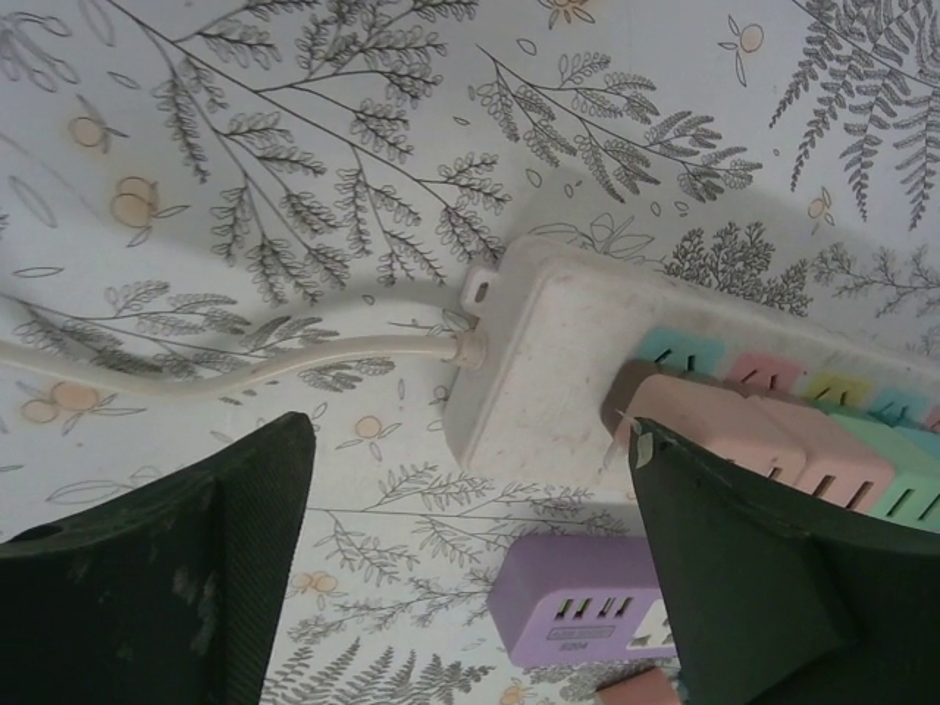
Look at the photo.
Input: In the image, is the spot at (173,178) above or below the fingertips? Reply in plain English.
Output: In the image, the spot at (173,178) is above the fingertips.
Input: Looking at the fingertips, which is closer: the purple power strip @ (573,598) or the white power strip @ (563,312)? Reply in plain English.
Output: Go with the white power strip.
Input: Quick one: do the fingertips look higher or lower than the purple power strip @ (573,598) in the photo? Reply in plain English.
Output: The fingertips are higher in the photo.
